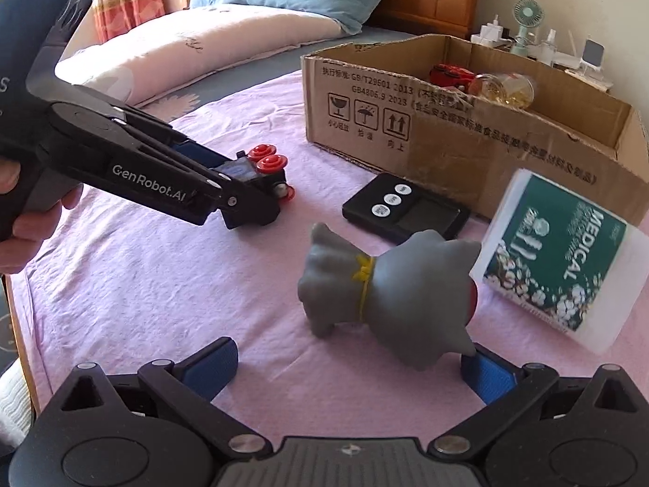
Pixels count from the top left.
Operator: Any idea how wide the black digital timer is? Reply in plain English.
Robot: Width-wise, the black digital timer comes in at 6.9 centimetres.
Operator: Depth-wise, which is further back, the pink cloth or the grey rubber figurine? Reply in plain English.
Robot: Between the pink cloth and the grey rubber figurine, the more distant from the lens is the pink cloth.
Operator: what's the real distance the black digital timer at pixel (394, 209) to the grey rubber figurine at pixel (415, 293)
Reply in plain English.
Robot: In the real scene, the black digital timer at pixel (394, 209) and the grey rubber figurine at pixel (415, 293) are separated by 10.4 centimetres, point to point.
